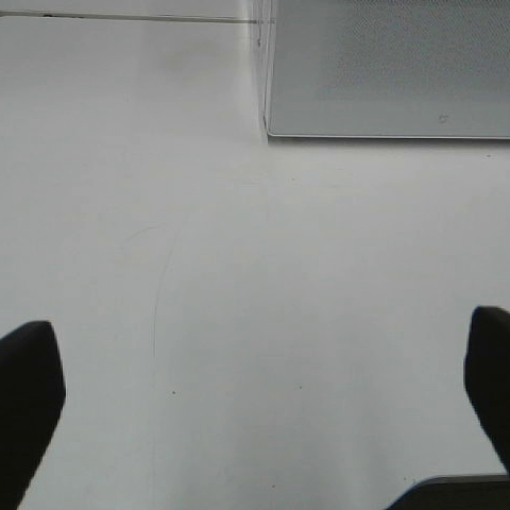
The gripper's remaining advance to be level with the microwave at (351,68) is 40cm.
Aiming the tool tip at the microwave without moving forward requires 8cm to the right and 4cm up.
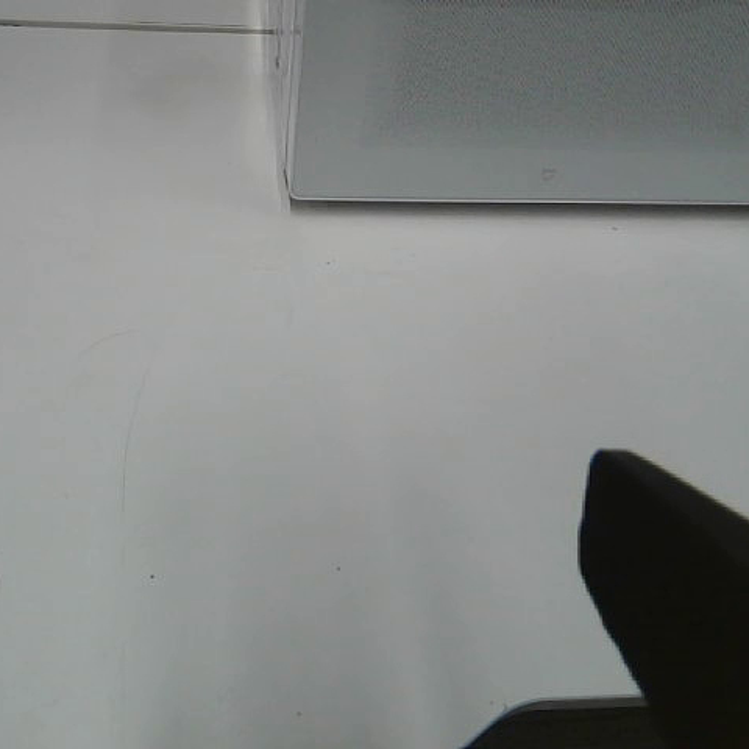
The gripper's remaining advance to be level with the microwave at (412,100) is 40cm.
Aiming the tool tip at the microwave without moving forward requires 8cm to the right and 4cm up.
